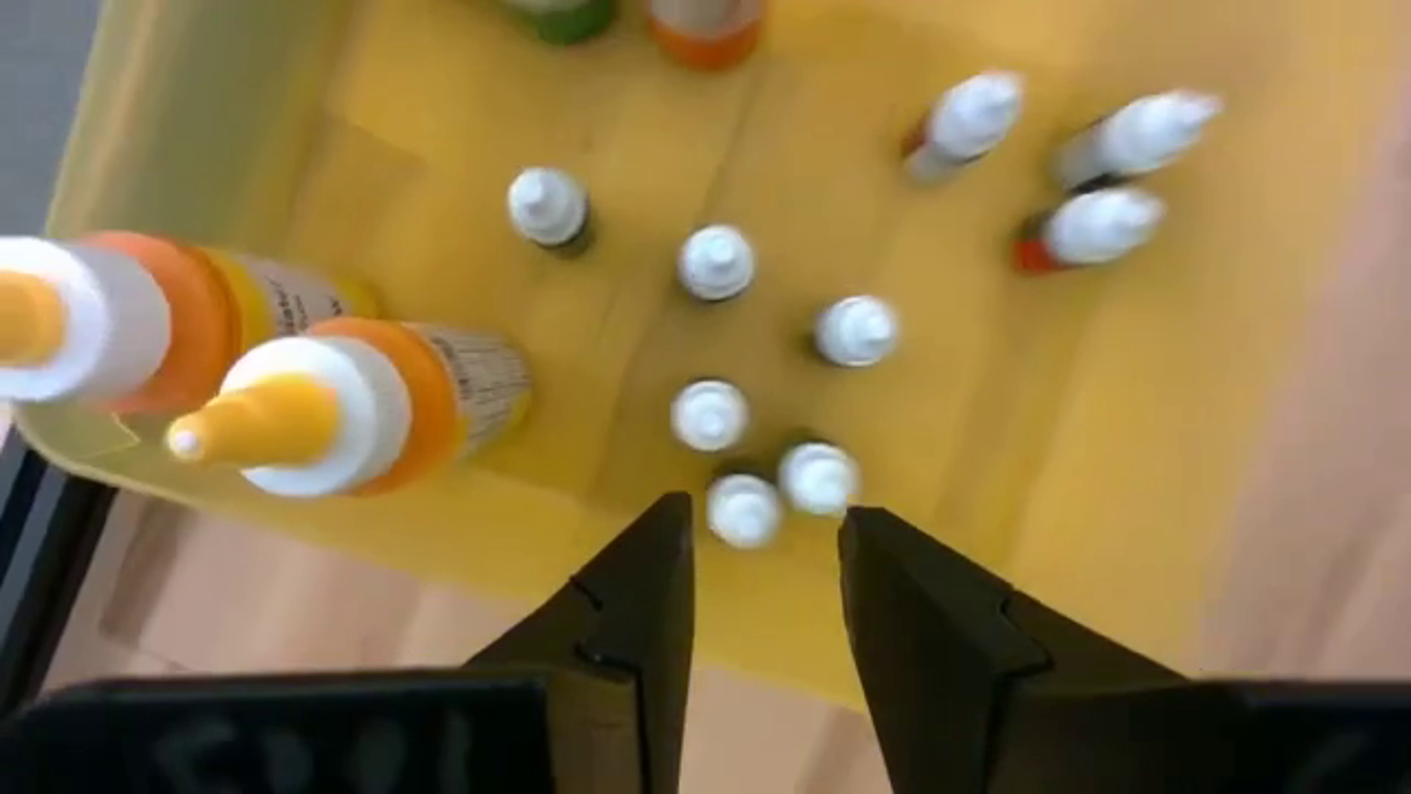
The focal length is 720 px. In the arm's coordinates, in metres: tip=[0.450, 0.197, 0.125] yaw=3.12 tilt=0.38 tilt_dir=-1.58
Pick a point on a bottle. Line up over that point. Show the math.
Bottle: at (369, 400)
Where the gripper would land: (756, 491)
Offset right in the picture: about -0.066 m
Offset up in the picture: about 0.020 m
Picture right, in the arm's axes = (cos(yaw), sin(yaw)) = (cos(3.12), sin(3.12)) = (-1.000, 0.022)
Picture up, in the arm's axes = (-sin(yaw), cos(yaw)) = (-0.022, -1.000)
Move = offset right * picture right + offset up * picture up = -0.066 * (-1.000, 0.022) + 0.020 * (-0.022, -1.000) = (0.066, -0.021) m
Goal = tip + move = (0.450, 0.197) + (0.066, -0.021) = (0.516, 0.176) m
Length of the move = sqrt(0.066^2 + (-0.021)^2) = 0.069 m
Lined up to begin with (within 0.02 m)? 0.069 >= 0.02, so no
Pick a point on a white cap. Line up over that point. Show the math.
White cap: at (713, 263)
Where the gripper would land: (756, 491)
Offset right in the picture: about -0.010 m
Offset up in the picture: about 0.053 m
Picture right, in the arm's axes = (cos(yaw), sin(yaw)) = (cos(3.12), sin(3.12)) = (-1.000, 0.022)
Picture up, in the arm's axes = (-sin(yaw), cos(yaw)) = (-0.022, -1.000)
Move = offset right * picture right + offset up * picture up = -0.010 * (-1.000, 0.022) + 0.053 * (-0.022, -1.000) = (0.009, -0.053) m
Goal = tip + move = (0.450, 0.197) + (0.009, -0.053) = (0.459, 0.144) m
Length of the move = sqrt(0.009^2 + (-0.053)^2) = 0.054 m
Lined up to begin with (within 0.02 m)? 0.054 >= 0.02, so no
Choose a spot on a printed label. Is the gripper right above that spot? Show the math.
Printed label: at (481, 365)
Where the gripper would land: (756, 491)
Offset right in the picture: about -0.064 m
Offset up in the picture: about 0.030 m
Picture right, in the arm's axes = (cos(yaw), sin(yaw)) = (cos(3.12), sin(3.12)) = (-1.000, 0.022)
Picture up, in the arm's axes = (-sin(yaw), cos(yaw)) = (-0.022, -1.000)
Move = offset right * picture right + offset up * picture up = -0.064 * (-1.000, 0.022) + 0.030 * (-0.022, -1.000) = (0.063, -0.031) m
Goal = tip + move = (0.450, 0.197) + (0.063, -0.031) = (0.513, 0.166) m
Length of the move = sqrt(0.063^2 + (-0.031)^2) = 0.070 m
Lined up (within 0.02 m)? 0.070 >= 0.02, so no
